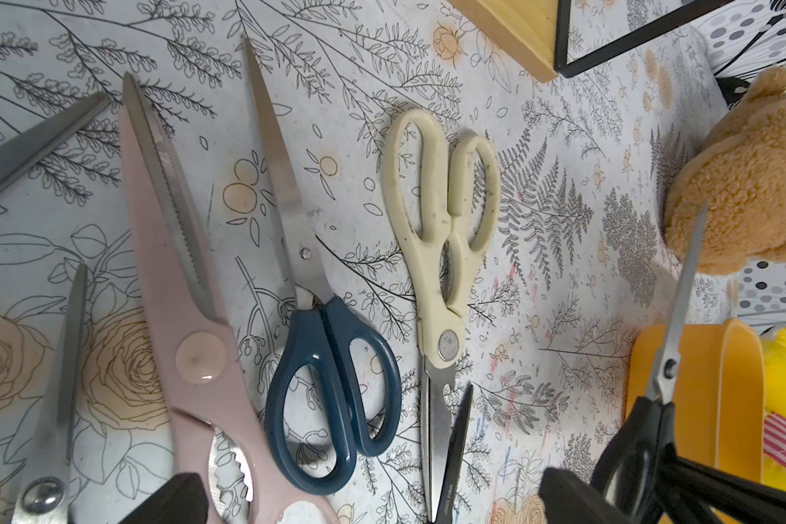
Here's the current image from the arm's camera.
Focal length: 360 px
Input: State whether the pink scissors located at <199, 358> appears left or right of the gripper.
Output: left
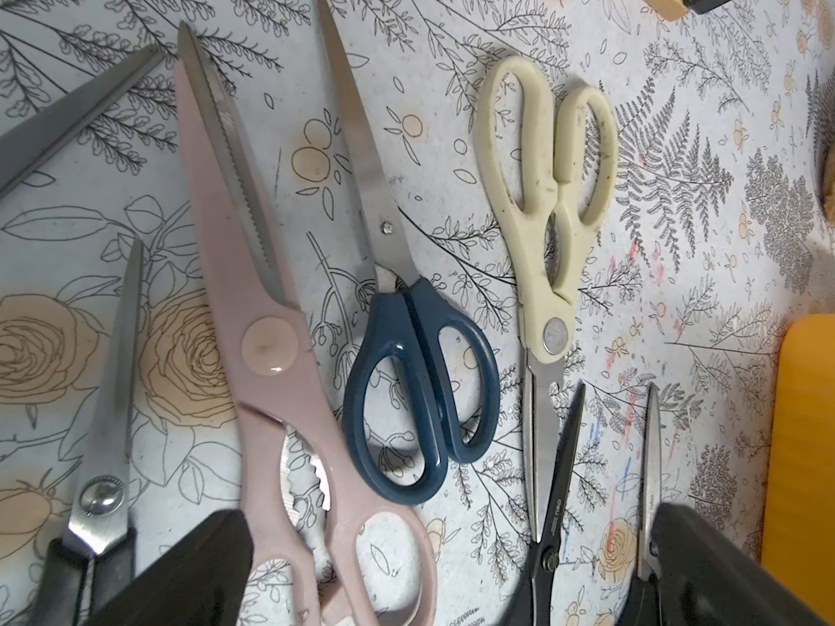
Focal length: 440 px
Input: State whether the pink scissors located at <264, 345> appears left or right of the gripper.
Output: left
